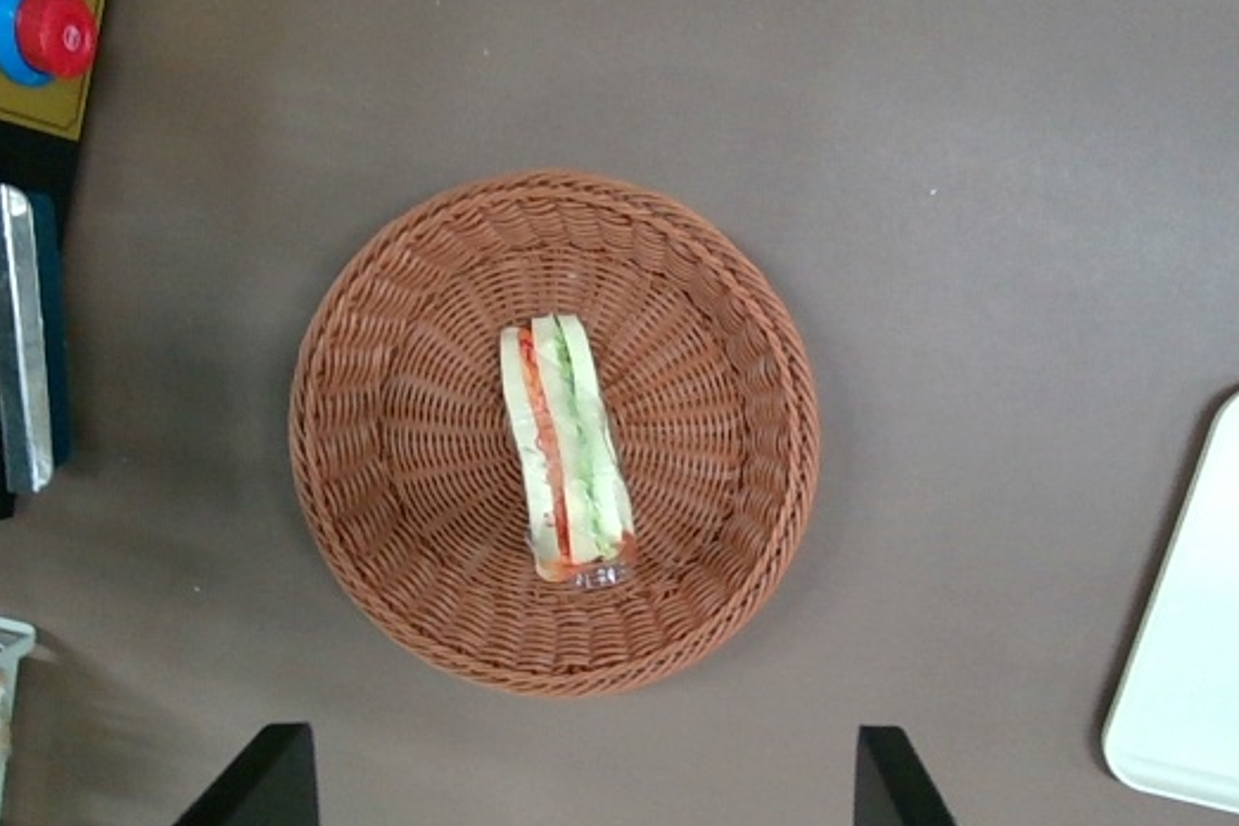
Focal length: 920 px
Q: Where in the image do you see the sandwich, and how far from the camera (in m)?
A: [566, 452], 0.469 metres
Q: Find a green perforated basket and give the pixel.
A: Not found
